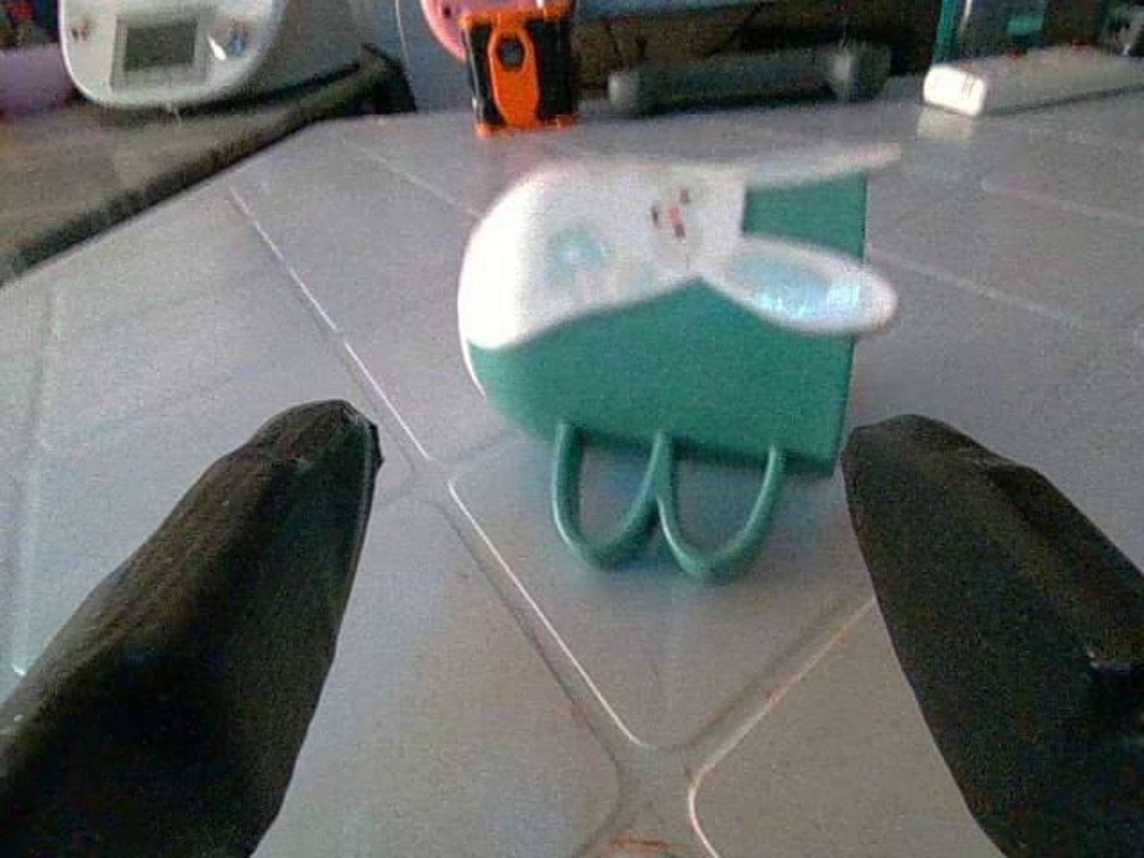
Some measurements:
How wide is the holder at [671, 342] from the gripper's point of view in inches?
Around 3.7 inches, I'd say.
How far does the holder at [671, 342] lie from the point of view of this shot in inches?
The camera is 6.6 inches from the holder at [671, 342].
